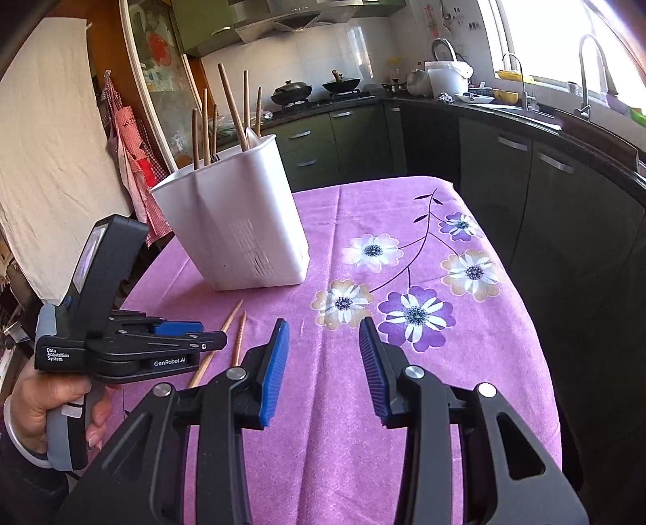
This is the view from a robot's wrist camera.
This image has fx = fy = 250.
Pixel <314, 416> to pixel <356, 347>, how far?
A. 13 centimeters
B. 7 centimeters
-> B. 7 centimeters
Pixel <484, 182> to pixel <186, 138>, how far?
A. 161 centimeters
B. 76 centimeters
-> A. 161 centimeters
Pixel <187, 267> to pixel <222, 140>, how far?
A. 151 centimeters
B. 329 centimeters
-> A. 151 centimeters
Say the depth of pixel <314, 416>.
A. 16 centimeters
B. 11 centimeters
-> A. 16 centimeters
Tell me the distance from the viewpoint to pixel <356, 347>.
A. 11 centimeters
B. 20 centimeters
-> B. 20 centimeters
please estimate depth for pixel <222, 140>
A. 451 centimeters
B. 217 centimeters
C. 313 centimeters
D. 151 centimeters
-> D. 151 centimeters
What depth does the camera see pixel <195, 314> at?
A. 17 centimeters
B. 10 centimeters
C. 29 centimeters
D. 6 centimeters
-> C. 29 centimeters
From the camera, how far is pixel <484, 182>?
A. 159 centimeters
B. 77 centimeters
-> B. 77 centimeters
